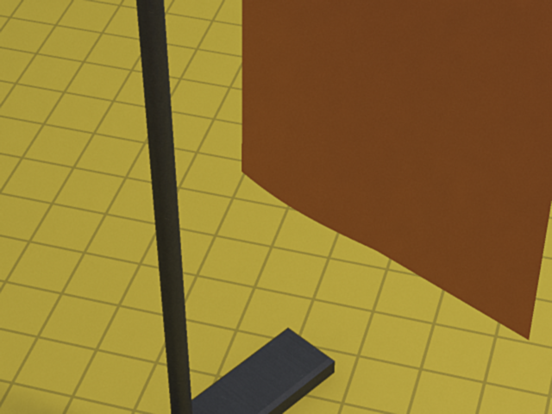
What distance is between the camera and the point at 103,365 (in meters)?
0.688

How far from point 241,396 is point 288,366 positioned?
2.8 cm

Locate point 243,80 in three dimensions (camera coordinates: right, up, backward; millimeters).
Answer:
(-10, 38, -448)

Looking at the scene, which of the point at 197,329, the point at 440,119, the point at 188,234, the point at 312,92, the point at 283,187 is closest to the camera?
the point at 440,119

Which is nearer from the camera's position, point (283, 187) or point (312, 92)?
point (312, 92)

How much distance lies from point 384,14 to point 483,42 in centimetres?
3.2

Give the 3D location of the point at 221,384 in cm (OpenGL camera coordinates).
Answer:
(-2.5, -8.0, -66.3)

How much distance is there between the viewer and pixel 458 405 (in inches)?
26.33

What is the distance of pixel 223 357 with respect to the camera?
2.268ft

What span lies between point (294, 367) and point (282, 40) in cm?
27.5

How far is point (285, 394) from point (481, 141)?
29.2 cm

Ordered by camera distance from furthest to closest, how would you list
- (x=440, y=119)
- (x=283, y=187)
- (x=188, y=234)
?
(x=188, y=234) > (x=283, y=187) > (x=440, y=119)

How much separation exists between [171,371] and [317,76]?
0.721 feet

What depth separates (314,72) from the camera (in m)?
0.420

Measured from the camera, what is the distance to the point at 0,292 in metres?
0.724

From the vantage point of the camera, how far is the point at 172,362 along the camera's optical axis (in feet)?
1.973

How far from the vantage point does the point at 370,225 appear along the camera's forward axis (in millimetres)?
440

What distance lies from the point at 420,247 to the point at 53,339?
312 mm

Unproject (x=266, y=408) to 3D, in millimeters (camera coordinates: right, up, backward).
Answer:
(-4, -89, -653)

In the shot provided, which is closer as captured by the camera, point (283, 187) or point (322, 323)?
point (283, 187)

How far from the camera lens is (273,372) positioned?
66.9 centimetres

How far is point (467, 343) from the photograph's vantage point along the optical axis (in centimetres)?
69.7
